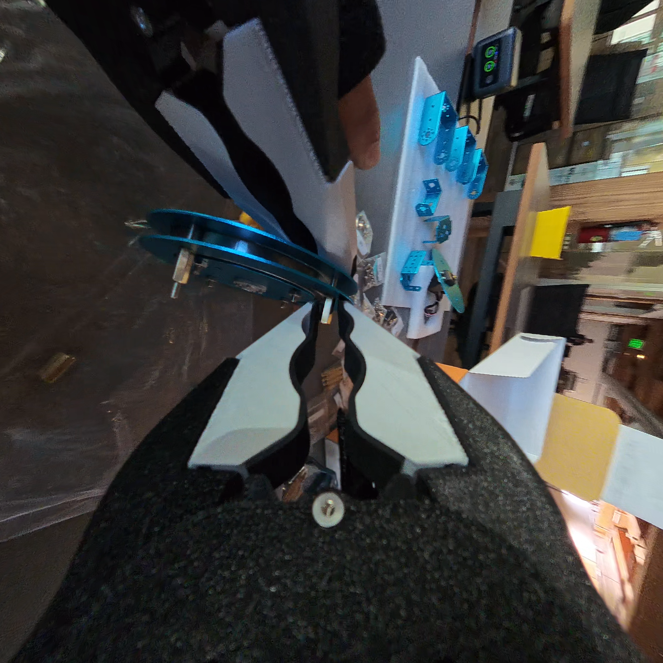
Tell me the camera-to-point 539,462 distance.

107.5 cm

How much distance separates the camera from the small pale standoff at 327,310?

14.5 cm

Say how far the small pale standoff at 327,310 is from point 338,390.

22.1 cm

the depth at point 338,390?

35.0 cm

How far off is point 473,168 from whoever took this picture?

48.9 cm

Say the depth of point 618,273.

382.9 cm

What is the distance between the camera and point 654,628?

440.7 cm

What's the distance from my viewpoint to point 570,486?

99.7 cm

